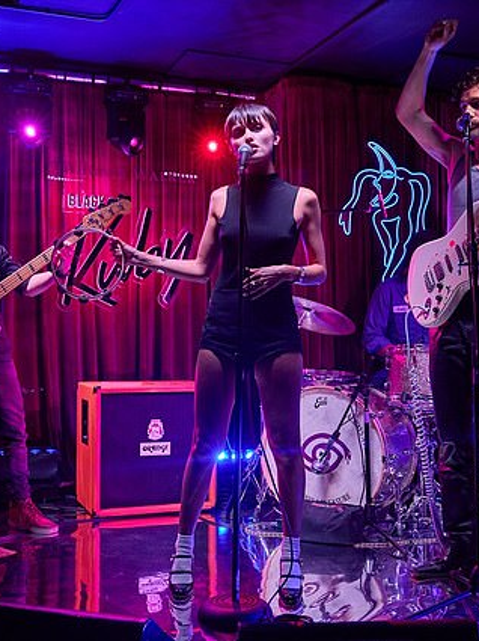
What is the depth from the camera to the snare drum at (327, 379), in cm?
490.2
